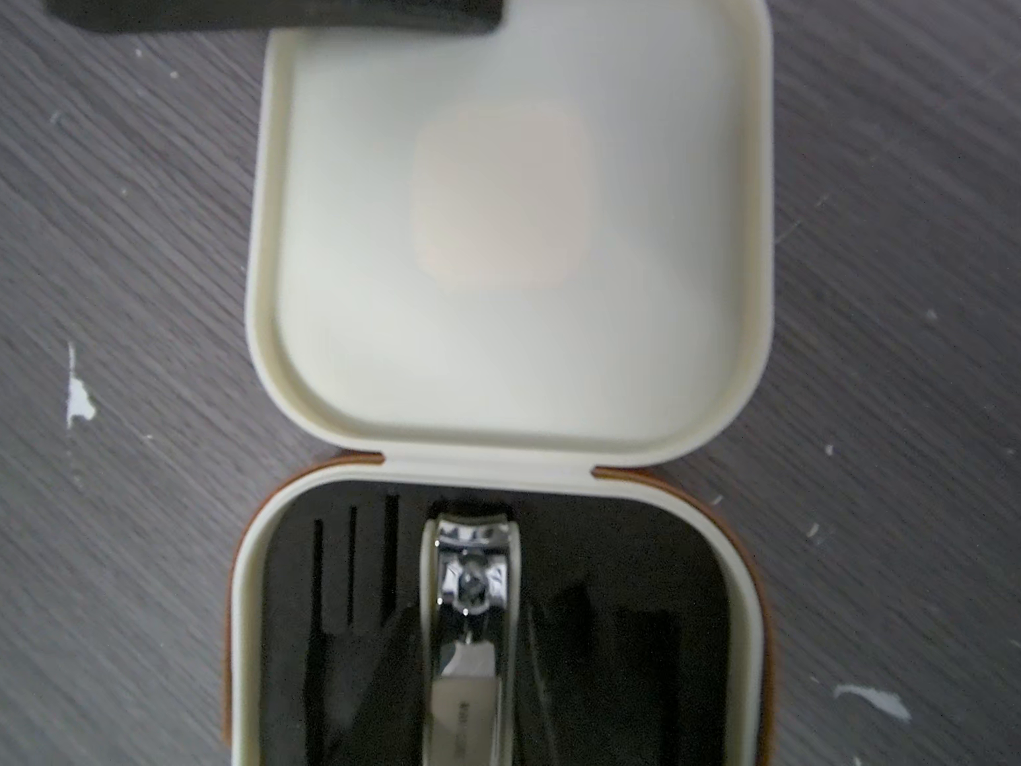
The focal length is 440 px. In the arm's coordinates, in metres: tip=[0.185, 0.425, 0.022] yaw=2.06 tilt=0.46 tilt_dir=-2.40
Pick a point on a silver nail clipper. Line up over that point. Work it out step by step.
Silver nail clipper: at (468, 575)
Spot straight below the gripper: (488, 624)
Gap right in the image ≈ -0.002 m
Gap up in the image ≈ 0.016 m
Image right, in the arm's axes = (cos(yaw), sin(yaw)) = (cos(2.06), sin(2.06)) = (-0.470, 0.883)
Image up, in the arm's axes = (-sin(yaw), cos(yaw)) = (-0.883, -0.470)
Move = gap right · image right + gap up · image up = -0.002 · (-0.470, 0.883) + 0.016 · (-0.883, -0.470) = (-0.013, -0.009) m
New position = tip + move = (0.185, 0.425) + (-0.013, -0.009) = (0.172, 0.416) m
Distance to move = √((-0.013)² + (-0.009)²) = 0.016 m
Lined up already (within 0.02 m)? 0.016 < 0.02, so yes
